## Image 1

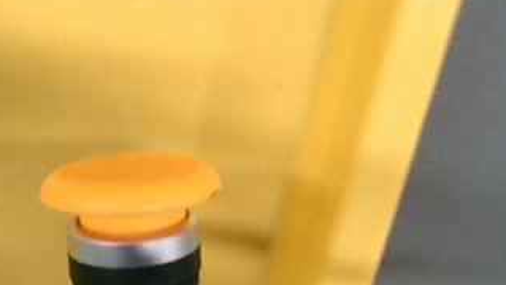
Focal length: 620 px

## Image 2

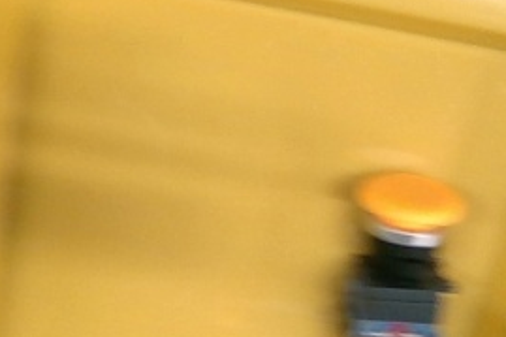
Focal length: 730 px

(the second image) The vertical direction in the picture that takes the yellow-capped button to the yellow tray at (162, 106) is up.
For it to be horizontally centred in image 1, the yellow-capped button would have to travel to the right.
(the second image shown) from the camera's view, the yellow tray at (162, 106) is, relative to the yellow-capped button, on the left.
